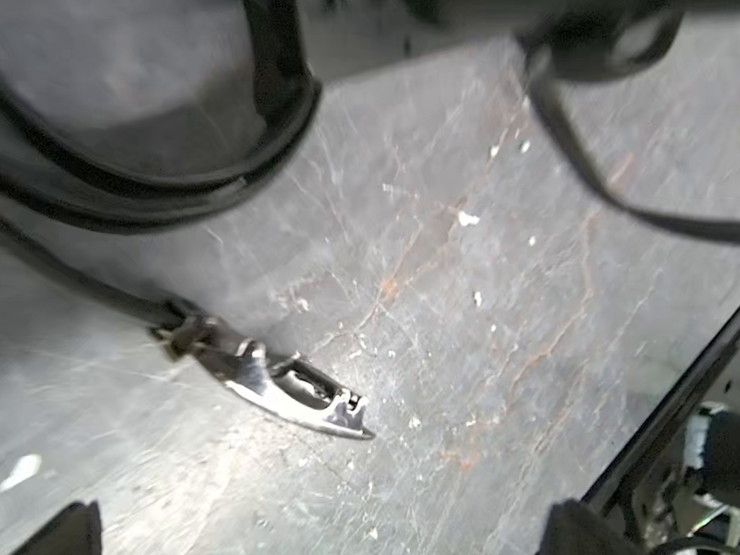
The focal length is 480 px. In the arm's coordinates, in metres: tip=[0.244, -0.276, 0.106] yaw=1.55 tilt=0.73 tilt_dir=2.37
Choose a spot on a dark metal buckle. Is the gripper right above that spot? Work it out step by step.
Dark metal buckle: pixel (317, 406)
Going straight down, the gripper lands at: (181, 397)
Error right in the image ≈ 0.047 m
Error up in the image ≈ -0.006 m
Image right, in the arm's axes = (cos(yaw), sin(yaw)) = (cos(1.55), sin(1.55)) = (0.021, 1.000)
Image up, in the arm's axes = (-sin(yaw), cos(yaw)) = (-1.000, 0.021)
Move = error right × image right + error up × image up = 0.047 × (0.021, 1.000) + (-0.006) × (-1.000, 0.021) = (0.007, 0.047) m
Goal = tip + move = (0.244, -0.276) + (0.007, 0.047) = (0.251, -0.229) m
Distance to move = √(0.007² + 0.047²) = 0.048 m
Lined up (within 0.02 m)? 0.048 ≥ 0.02, so no
